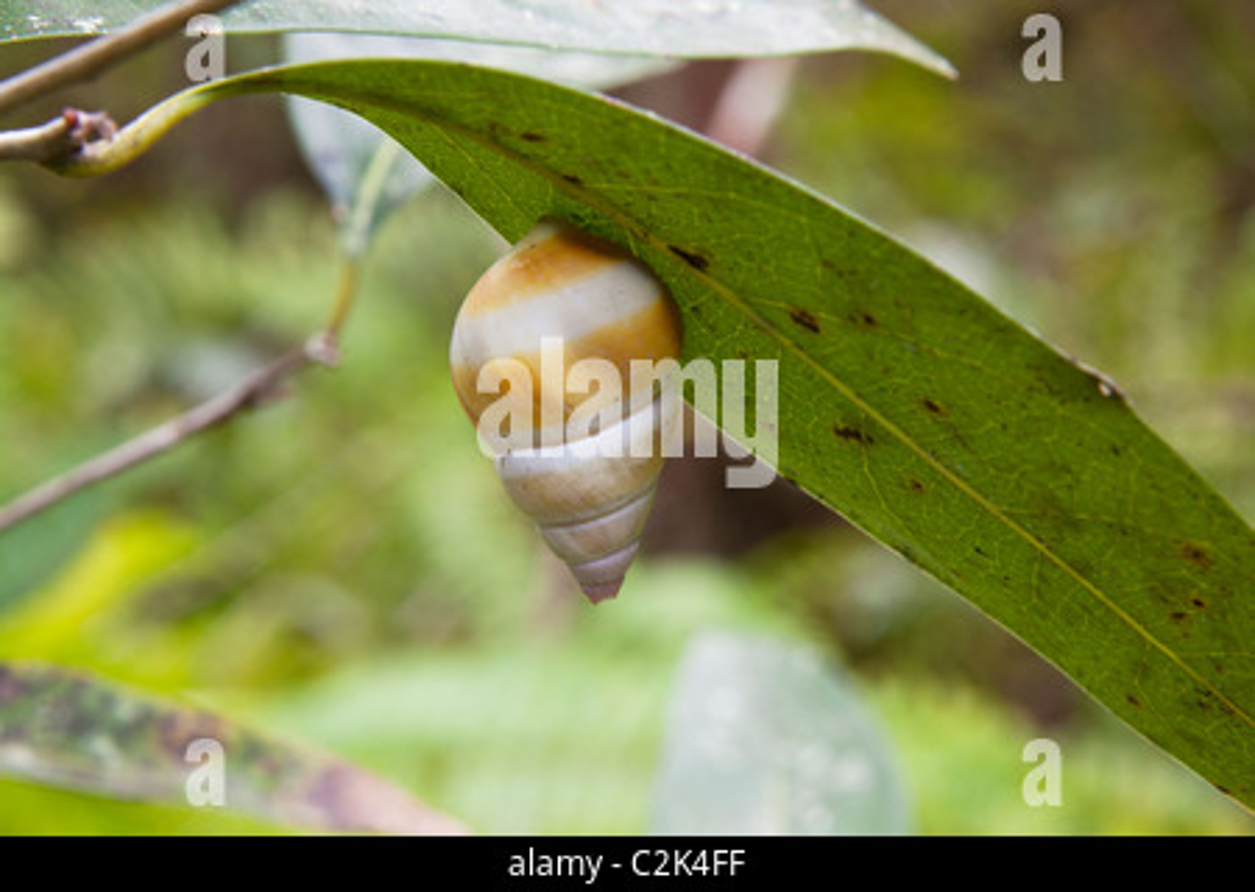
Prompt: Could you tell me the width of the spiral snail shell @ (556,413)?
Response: 2.5cm

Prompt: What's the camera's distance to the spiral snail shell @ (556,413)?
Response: 23.2cm

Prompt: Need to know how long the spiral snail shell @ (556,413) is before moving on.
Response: 4.8cm

